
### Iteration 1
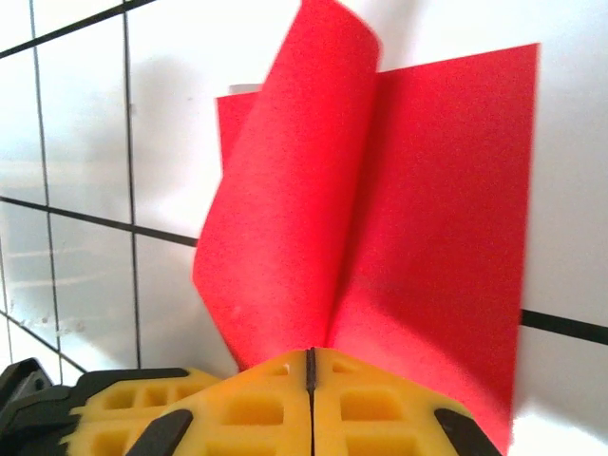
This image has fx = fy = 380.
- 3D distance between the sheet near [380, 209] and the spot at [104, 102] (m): 0.16
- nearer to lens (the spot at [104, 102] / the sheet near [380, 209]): sheet near [380, 209]
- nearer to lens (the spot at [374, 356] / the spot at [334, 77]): spot at [334, 77]

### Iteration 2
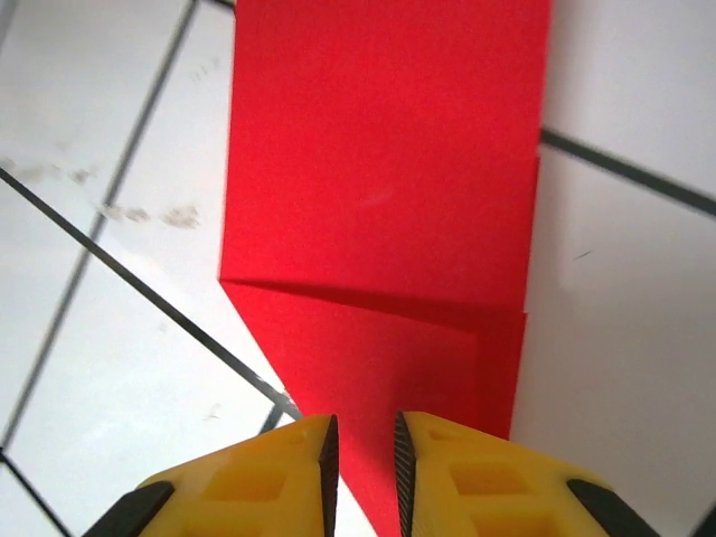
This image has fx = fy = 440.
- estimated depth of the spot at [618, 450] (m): 0.10
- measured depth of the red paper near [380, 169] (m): 0.12
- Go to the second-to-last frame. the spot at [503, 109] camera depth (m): 0.09
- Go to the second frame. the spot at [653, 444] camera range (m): 0.10
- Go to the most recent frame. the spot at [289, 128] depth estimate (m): 0.13
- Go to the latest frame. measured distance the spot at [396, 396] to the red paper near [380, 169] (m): 0.06
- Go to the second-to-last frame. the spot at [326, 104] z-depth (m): 0.09
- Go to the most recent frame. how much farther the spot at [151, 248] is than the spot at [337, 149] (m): 0.03
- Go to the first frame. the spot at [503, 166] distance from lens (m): 0.09
